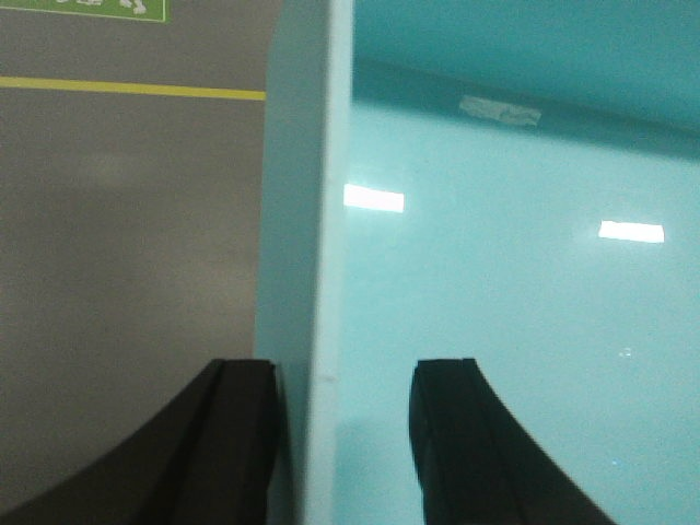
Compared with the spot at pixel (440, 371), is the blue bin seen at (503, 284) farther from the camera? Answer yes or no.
Yes
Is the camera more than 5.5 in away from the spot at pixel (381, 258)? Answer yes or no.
Yes
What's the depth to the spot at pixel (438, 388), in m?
Roughly 0.095 m
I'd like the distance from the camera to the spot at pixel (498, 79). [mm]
Roughly 224 mm
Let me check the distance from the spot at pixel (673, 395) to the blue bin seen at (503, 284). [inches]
Roughly 3.8 in
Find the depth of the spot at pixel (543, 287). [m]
Roughly 0.221 m
